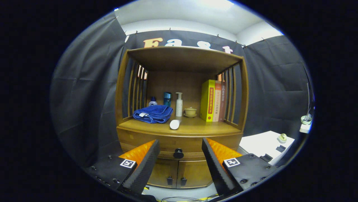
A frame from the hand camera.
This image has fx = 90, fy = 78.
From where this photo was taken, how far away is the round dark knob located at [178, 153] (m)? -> 0.289
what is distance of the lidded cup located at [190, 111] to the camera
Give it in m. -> 0.639
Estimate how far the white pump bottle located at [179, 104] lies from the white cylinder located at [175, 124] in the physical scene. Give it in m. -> 0.315
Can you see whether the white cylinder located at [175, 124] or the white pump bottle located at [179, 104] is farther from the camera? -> white pump bottle
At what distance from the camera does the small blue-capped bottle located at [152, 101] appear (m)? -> 0.671
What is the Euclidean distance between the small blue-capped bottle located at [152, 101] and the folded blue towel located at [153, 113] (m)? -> 0.241
